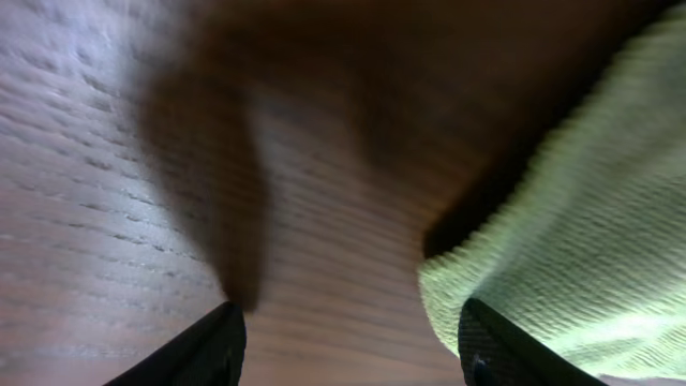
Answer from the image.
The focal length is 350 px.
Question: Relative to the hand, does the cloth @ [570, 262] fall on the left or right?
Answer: right

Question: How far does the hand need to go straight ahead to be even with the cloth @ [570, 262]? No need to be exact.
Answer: approximately 0.01 meters

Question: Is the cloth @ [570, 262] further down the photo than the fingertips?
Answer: no

